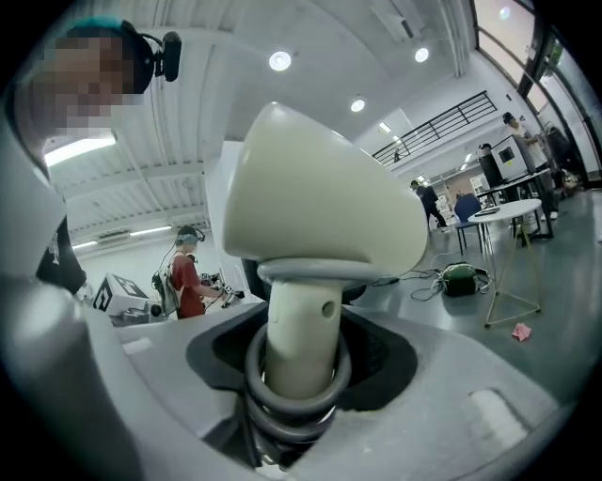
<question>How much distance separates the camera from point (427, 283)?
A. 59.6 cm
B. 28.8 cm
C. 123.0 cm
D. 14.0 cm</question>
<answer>C</answer>
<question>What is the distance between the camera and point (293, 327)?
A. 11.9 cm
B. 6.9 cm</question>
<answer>B</answer>
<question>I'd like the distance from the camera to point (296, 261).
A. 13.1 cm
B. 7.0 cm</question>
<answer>B</answer>
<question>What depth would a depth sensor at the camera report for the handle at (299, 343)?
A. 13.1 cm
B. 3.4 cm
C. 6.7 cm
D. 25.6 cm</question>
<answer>C</answer>
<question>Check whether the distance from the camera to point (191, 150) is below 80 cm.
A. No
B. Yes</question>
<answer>A</answer>
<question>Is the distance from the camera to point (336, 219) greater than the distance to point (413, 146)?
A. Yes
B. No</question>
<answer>B</answer>
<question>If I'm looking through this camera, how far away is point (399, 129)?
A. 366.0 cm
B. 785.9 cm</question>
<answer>A</answer>
